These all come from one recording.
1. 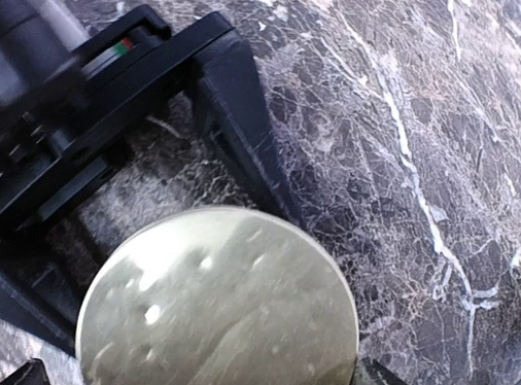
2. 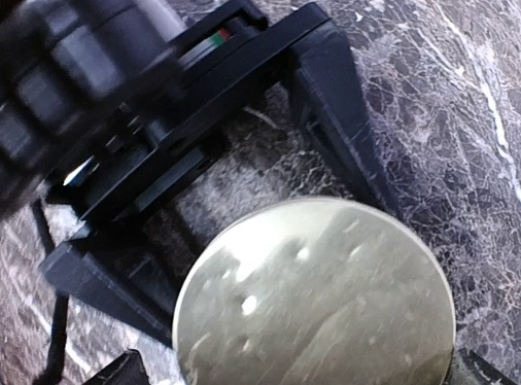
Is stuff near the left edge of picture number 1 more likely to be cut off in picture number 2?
no

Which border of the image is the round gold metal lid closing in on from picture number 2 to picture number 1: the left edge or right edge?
left edge

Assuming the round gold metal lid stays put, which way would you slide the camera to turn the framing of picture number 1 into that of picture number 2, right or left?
left

